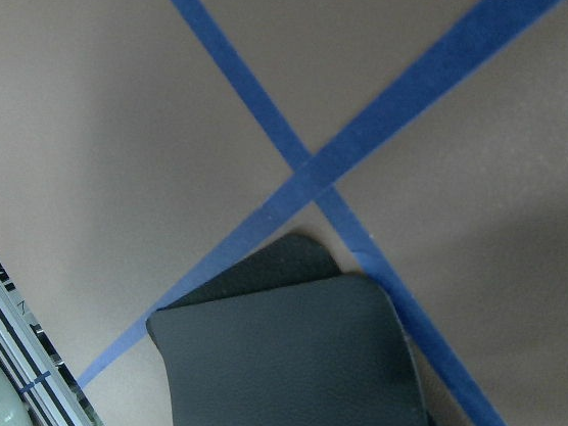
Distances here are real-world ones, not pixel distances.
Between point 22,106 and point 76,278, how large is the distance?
0.400 feet

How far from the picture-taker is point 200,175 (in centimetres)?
18.3

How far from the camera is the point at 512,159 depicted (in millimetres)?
105

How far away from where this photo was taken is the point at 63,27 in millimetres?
206

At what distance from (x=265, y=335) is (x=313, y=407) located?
0.104ft

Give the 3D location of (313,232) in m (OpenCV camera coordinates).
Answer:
(0.009, 0.006, 0.154)

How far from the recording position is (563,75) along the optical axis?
0.302ft

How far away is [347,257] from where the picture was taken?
0.149m

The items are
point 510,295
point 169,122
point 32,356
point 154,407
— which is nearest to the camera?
point 510,295

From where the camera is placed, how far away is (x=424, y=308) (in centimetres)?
13.7

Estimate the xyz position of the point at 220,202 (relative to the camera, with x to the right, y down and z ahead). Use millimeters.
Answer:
(-25, -4, 182)

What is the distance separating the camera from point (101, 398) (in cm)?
39.6

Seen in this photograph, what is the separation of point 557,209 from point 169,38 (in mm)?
131

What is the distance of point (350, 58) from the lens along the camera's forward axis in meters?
0.120

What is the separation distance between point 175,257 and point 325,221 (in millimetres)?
99

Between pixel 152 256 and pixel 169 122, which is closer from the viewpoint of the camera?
pixel 169 122

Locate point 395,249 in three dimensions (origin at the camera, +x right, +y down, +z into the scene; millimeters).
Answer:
(32, 10, 135)

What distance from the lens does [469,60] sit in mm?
102

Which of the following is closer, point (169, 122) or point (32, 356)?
point (169, 122)

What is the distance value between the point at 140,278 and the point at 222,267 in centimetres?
8.1

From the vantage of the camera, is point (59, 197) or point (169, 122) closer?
point (169, 122)

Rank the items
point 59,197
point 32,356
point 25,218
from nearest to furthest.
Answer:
point 59,197 → point 25,218 → point 32,356
